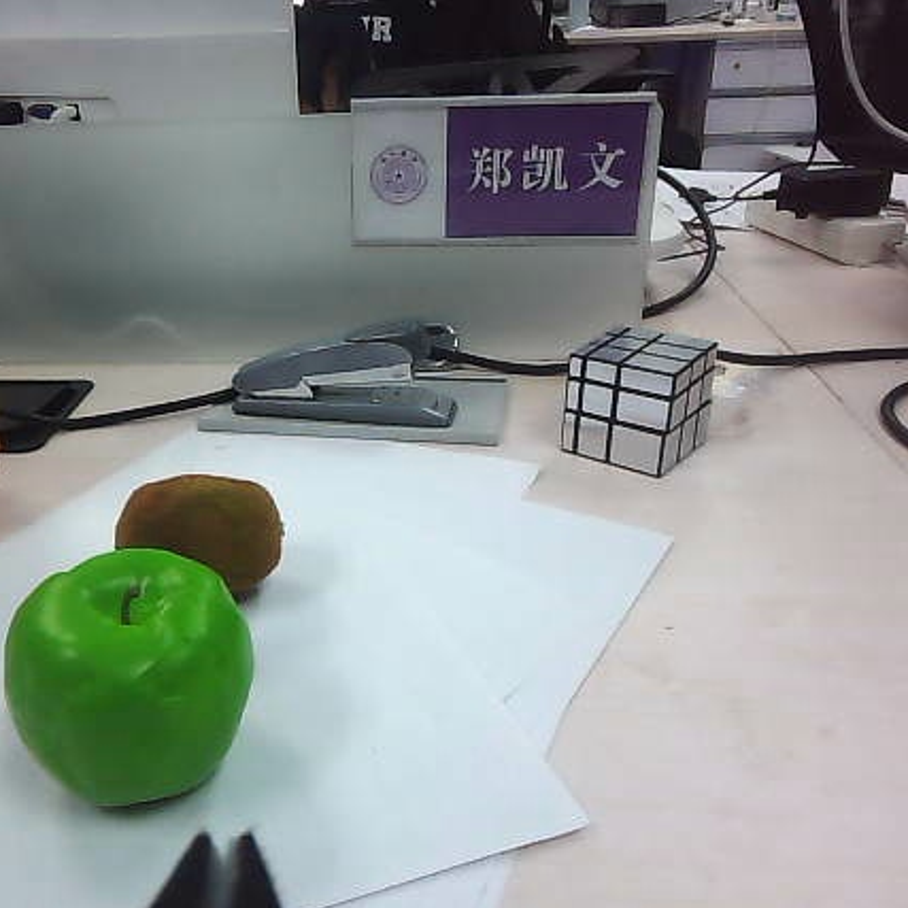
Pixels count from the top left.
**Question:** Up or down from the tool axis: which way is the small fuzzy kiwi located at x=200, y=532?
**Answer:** Down

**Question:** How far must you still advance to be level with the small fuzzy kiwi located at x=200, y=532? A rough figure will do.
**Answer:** 10 in

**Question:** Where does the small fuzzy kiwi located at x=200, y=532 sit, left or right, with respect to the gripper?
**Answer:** Left

